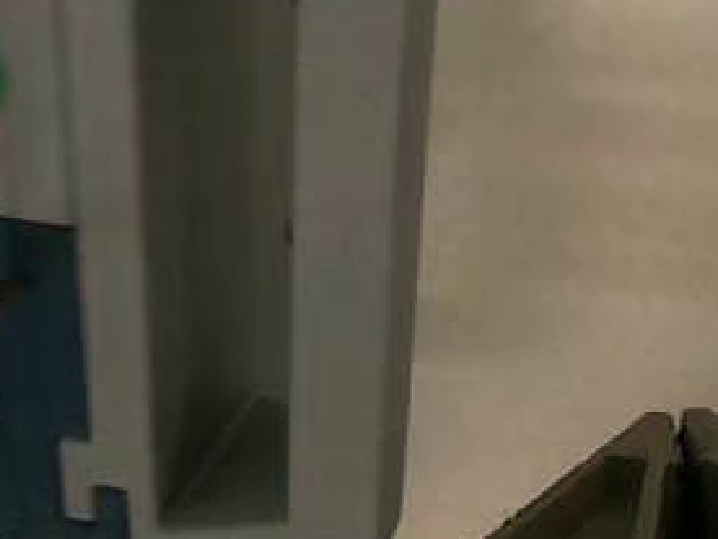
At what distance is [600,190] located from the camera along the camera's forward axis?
0.243m

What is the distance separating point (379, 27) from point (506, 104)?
91mm

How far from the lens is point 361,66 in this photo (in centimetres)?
15.9

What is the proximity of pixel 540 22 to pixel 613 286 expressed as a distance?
6.3cm

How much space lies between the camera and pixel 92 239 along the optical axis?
0.181 metres

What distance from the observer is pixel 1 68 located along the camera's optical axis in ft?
0.570

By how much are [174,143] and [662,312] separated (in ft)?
0.405

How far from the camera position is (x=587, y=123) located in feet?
0.783

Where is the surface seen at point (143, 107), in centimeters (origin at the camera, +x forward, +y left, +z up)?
(17.2, 3.0, 2.4)

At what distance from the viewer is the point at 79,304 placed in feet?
0.612

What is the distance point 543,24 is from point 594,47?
0.040ft

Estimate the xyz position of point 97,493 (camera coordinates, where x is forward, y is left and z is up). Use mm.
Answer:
(201, 42, -38)

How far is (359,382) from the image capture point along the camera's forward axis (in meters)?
0.179

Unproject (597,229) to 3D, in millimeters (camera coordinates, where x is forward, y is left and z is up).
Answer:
(247, -55, 9)

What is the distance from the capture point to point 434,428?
0.919ft

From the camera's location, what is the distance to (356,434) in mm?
183
